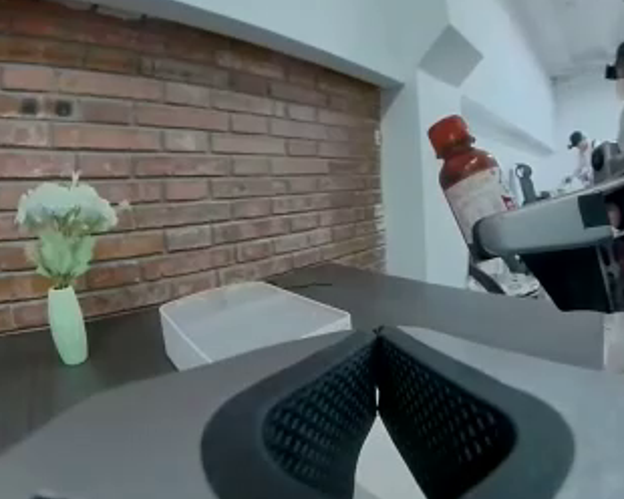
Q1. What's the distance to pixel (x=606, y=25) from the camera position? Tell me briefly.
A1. About 215.1 cm from the camera.

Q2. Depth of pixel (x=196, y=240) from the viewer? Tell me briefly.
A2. That's 79.5 cm.

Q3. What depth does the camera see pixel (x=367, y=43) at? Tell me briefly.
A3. Maybe 87.9 cm.

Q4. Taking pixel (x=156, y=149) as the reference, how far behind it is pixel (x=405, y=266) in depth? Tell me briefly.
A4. The gap is 55.7 cm.

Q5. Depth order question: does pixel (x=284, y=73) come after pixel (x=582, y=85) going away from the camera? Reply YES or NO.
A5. NO

